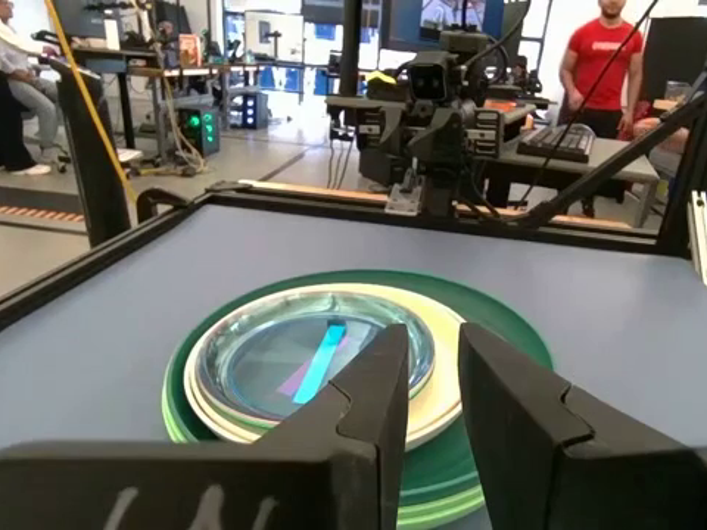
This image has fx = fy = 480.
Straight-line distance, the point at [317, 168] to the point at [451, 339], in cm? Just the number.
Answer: 424.0
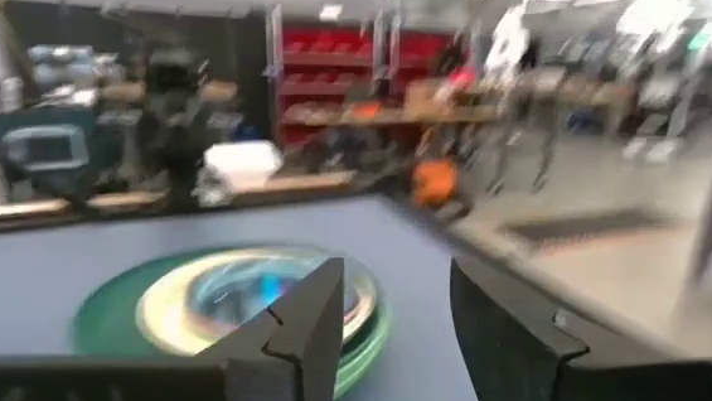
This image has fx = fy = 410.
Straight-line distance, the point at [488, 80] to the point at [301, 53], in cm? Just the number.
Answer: 178.4
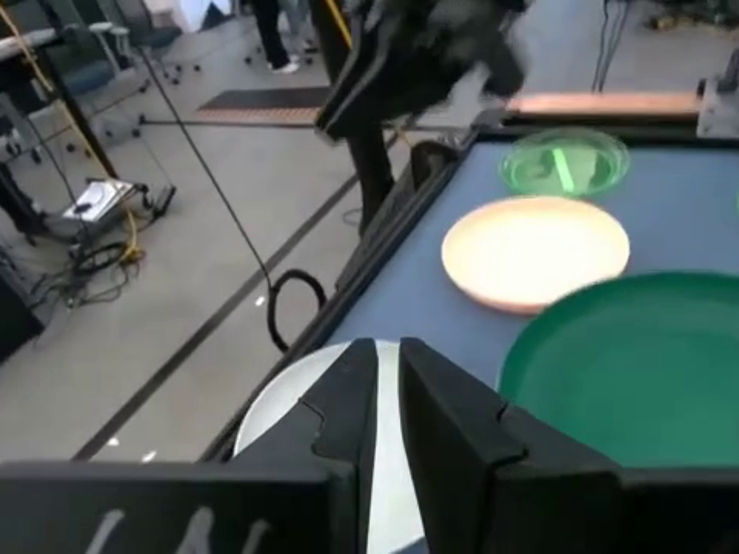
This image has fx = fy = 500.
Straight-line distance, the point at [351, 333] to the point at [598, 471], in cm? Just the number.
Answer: 48.5
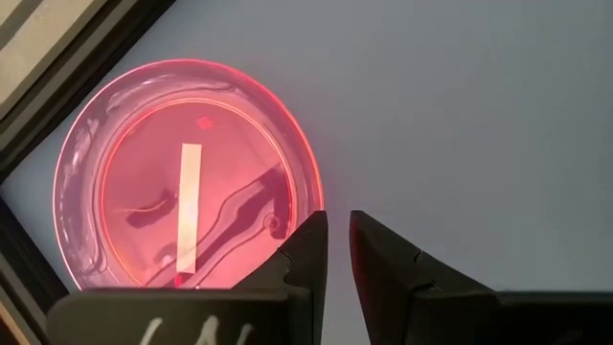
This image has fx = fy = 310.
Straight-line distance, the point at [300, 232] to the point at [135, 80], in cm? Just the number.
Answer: 14.5
